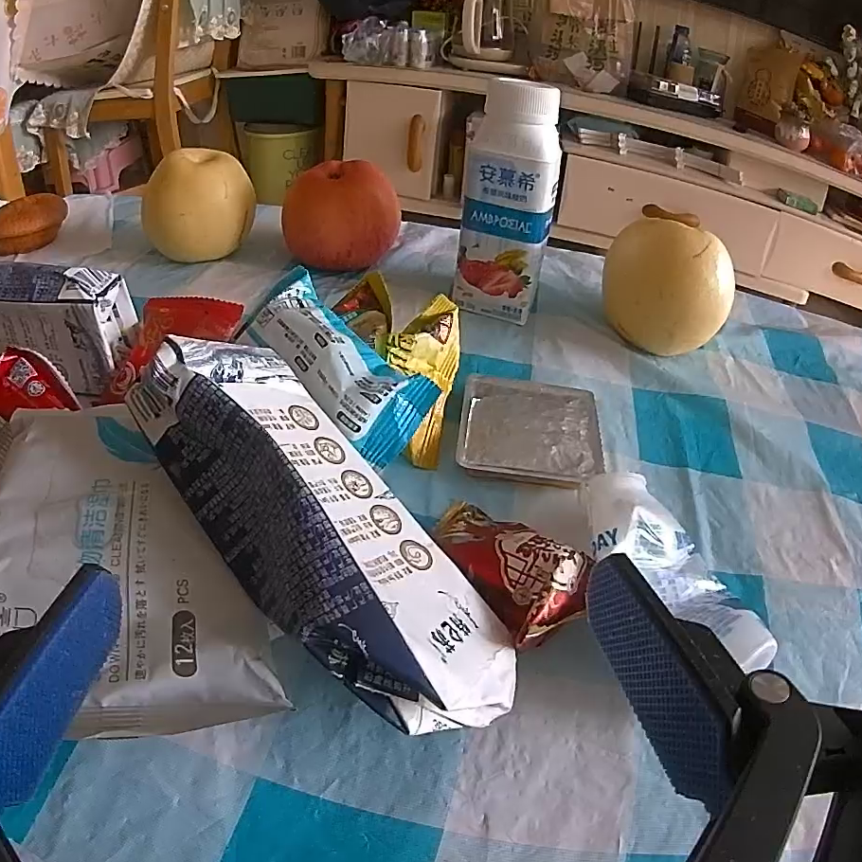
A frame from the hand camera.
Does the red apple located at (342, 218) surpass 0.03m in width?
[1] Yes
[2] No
[1]

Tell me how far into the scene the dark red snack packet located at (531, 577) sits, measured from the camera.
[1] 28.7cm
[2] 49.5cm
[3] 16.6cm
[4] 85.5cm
[3]

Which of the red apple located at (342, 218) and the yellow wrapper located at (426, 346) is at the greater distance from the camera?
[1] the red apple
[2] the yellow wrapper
[1]

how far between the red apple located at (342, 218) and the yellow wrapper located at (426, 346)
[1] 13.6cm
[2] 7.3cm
[1]

